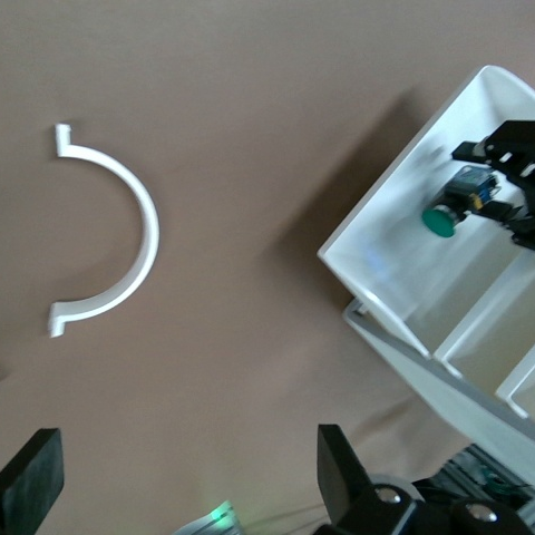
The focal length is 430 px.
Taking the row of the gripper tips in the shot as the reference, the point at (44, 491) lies below it.
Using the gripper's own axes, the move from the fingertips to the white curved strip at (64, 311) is 0.14 m left, 0.00 m up and 0.25 m forward.
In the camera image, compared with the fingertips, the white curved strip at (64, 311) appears higher.
